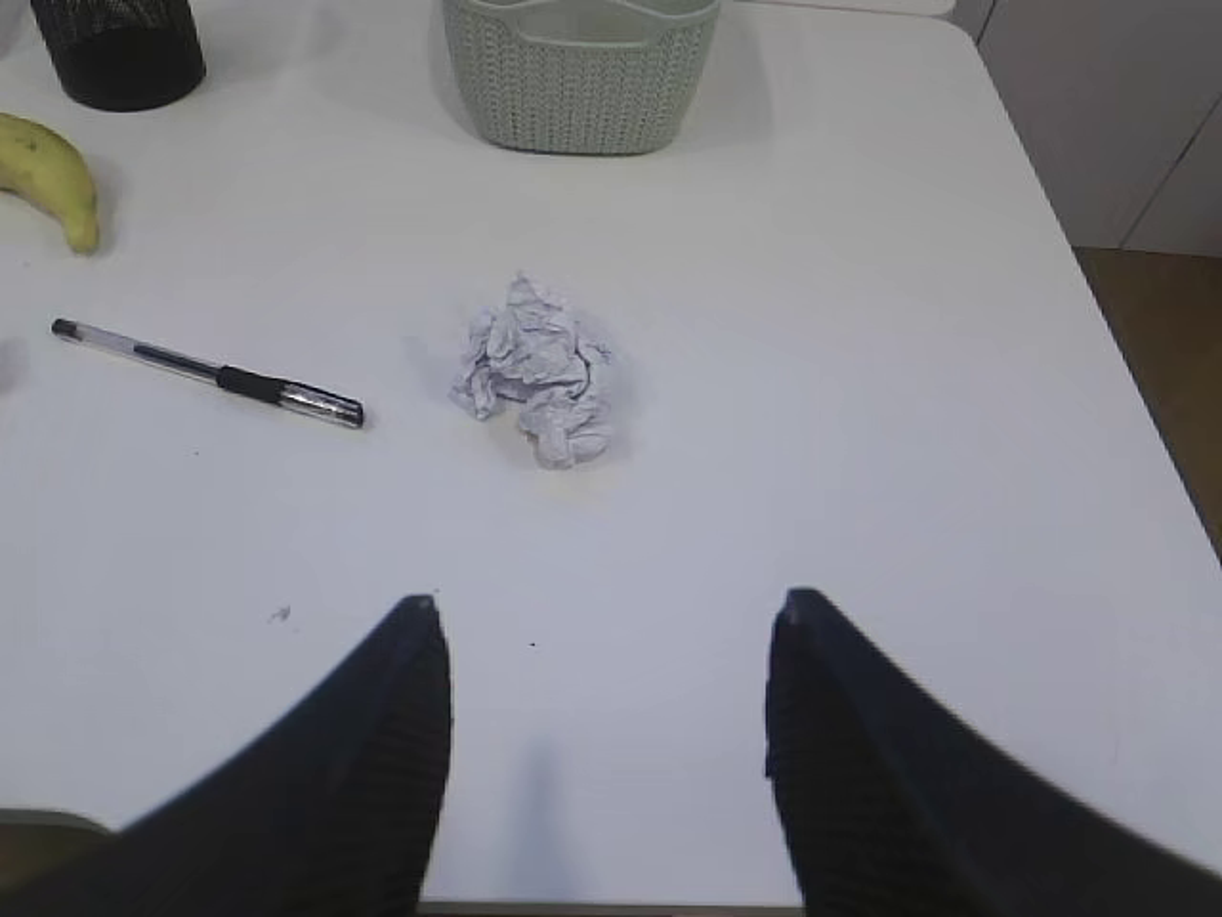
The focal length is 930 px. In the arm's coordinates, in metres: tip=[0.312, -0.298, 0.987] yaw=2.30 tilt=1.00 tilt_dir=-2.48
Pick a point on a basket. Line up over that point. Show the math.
Basket: pixel (596, 77)
Spot straight below the gripper: (529, 866)
Offset right in the picture ≈ 0.023 m
Offset up in the picture ≈ 0.377 m
Picture right, in the arm's axes = (cos(yaw), sin(yaw)) = (cos(2.30), sin(2.30)) = (-0.666, 0.746)
Picture up, in the arm's axes = (-sin(yaw), cos(yaw)) = (-0.746, -0.666)
Move = offset right × picture right + offset up × picture up = 0.023 × (-0.666, 0.746) + 0.377 × (-0.746, -0.666) = (-0.297, -0.234) m
Target = tip + move = (0.312, -0.298) + (-0.297, -0.234) = (0.015, -0.532) m
Length of the move = √((-0.297)² + (-0.234)²) = 0.378 m
Lined up before the move (within 0.02 m)? 0.378 ≥ 0.02, so no
